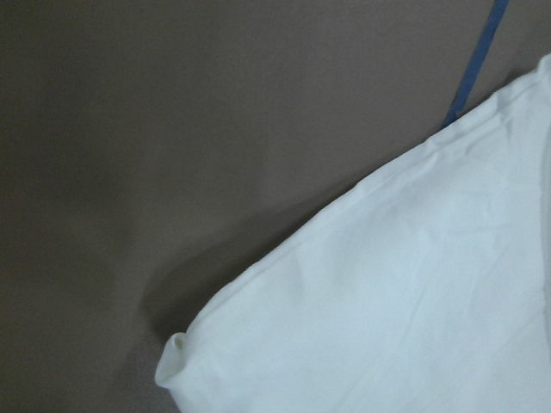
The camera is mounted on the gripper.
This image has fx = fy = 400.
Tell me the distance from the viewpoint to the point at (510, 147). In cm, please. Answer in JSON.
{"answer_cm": 24.8}
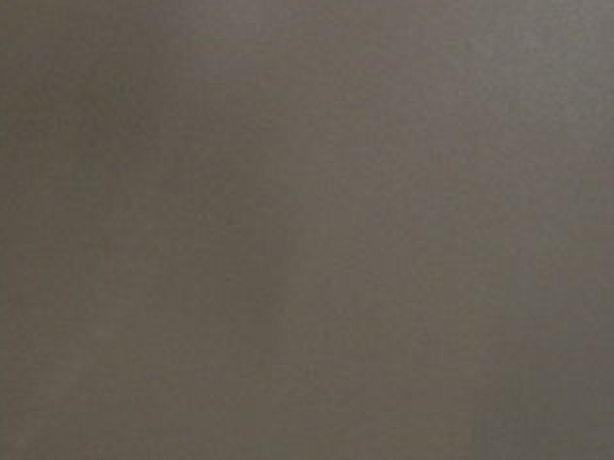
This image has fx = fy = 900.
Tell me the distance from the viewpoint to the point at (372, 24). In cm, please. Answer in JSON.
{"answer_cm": 28.1}
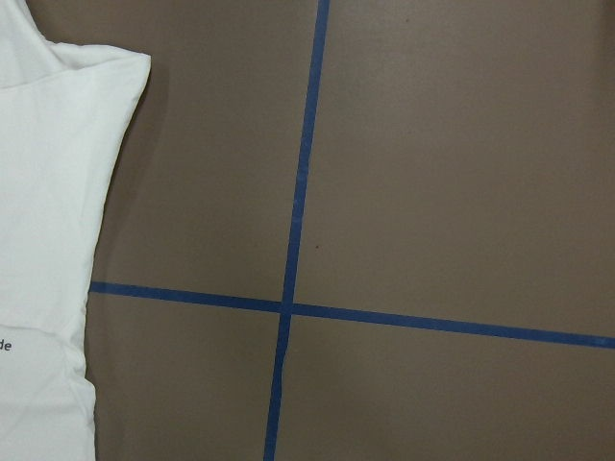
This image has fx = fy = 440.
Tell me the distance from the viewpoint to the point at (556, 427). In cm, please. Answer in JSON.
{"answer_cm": 39.2}
